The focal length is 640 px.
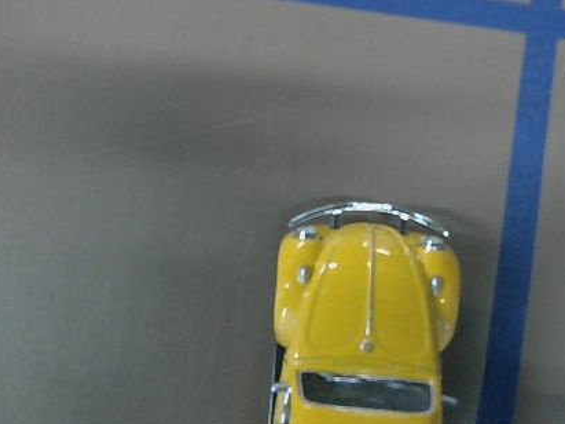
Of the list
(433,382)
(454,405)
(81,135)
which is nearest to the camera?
(433,382)

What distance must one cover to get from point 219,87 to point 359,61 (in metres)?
0.045

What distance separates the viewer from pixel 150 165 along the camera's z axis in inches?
7.99

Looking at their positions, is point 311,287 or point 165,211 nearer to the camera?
point 311,287

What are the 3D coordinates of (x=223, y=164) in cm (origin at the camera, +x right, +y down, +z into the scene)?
(-1.8, -1.5, 20.2)

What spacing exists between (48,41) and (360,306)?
0.448ft

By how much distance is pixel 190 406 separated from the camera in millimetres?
190

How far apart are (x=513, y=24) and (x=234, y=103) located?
0.093 meters

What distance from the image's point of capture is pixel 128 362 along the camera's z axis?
19.3 centimetres

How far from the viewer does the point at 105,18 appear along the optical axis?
0.696 ft

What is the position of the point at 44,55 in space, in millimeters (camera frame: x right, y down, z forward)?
(-76, -50, 211)

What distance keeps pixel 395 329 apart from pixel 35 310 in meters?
0.114

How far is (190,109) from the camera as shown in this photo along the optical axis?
0.205m

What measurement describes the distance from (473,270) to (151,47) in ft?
0.406

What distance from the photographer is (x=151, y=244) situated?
0.652 feet

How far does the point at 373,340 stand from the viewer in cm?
14.5

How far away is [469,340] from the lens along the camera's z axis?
0.619 feet

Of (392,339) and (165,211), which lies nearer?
(392,339)

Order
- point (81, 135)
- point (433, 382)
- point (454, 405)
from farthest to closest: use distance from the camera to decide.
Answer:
point (81, 135), point (454, 405), point (433, 382)

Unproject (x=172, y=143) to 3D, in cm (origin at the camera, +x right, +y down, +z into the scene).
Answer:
(-3.5, -2.1, 20.4)

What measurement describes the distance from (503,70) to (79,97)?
13.5 centimetres

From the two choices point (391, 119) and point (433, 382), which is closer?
point (433, 382)

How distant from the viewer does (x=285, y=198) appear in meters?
0.199
